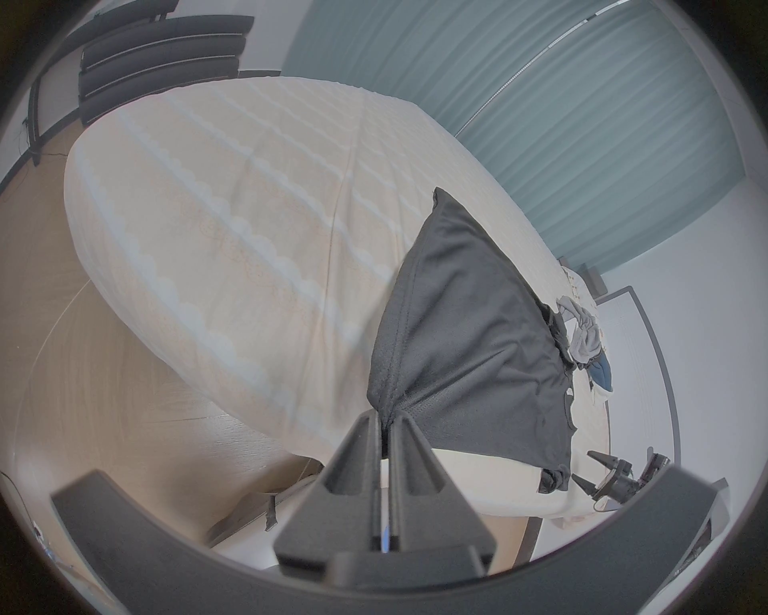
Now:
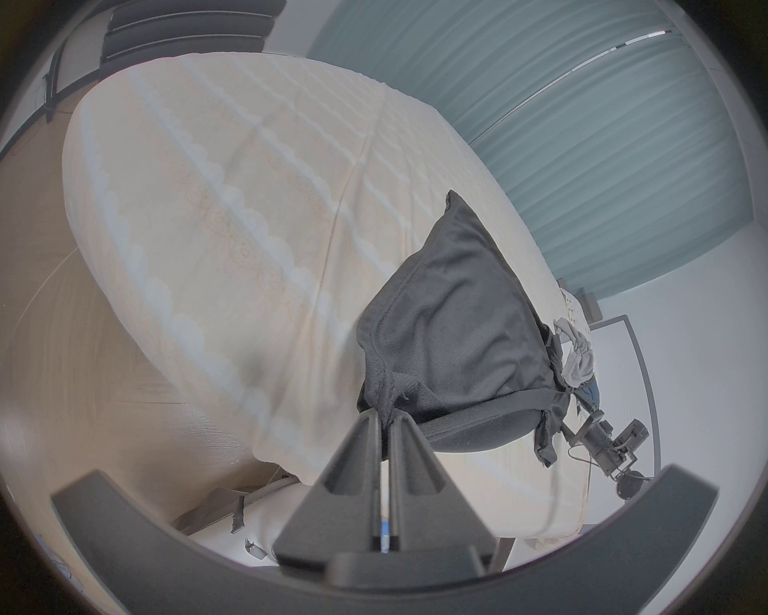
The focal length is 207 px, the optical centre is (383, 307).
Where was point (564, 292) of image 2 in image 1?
[566, 270]
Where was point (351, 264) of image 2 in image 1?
[350, 272]
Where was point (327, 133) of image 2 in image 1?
[314, 152]
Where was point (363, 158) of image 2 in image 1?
[350, 171]
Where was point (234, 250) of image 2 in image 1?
[250, 273]
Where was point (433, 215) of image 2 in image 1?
[421, 215]
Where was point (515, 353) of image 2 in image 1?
[515, 335]
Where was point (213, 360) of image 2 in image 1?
[245, 364]
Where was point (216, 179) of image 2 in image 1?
[223, 212]
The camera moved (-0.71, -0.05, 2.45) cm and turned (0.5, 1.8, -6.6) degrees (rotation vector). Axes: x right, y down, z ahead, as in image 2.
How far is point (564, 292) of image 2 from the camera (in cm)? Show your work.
In image 1: (566, 270)
Lens distortion: too large to triangulate
Depth ≈ 123.2 cm
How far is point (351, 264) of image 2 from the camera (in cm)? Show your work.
In image 1: (350, 272)
Lens distortion: small
Without the rotation = (350, 272) rotated by (-0.5, -1.8, 6.6) degrees = (348, 270)
Shift in y = 270 − 264 = 6 px, too small to triangulate
Depth ≈ 16.2 cm
